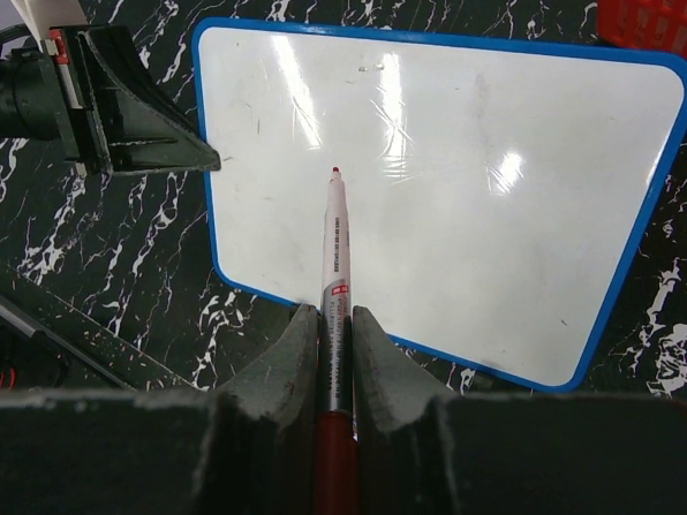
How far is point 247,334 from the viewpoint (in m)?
0.413

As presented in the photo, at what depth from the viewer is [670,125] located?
215 mm

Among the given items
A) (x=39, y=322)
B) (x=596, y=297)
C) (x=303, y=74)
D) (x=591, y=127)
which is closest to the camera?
(x=591, y=127)

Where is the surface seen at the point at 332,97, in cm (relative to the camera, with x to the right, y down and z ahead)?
(-0.7, -10.4, 29.4)

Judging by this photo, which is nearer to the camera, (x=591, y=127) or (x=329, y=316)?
(x=329, y=316)

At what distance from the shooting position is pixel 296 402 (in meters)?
0.074

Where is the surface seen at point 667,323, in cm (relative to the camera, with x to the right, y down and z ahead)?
(22.5, 4.6, 30.9)

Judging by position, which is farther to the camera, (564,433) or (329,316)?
(329,316)

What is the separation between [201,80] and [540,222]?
9.86 inches

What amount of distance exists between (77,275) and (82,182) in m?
0.115

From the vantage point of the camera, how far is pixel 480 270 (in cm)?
29.6

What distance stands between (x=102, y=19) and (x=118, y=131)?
38.2 centimetres

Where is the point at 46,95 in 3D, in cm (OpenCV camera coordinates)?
(-20.0, -11.0, 30.2)

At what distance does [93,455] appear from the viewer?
31 mm

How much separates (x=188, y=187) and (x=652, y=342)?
43.5 centimetres

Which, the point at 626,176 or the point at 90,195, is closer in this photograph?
the point at 626,176

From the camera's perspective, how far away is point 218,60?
1.015 feet

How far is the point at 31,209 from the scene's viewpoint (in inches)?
21.65

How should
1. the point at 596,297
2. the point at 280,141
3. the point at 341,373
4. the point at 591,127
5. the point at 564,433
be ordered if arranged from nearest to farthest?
1. the point at 564,433
2. the point at 341,373
3. the point at 591,127
4. the point at 596,297
5. the point at 280,141

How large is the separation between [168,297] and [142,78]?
211 millimetres

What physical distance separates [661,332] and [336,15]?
0.411 metres

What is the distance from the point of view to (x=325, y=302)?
0.480 ft

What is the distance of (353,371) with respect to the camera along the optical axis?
0.115m
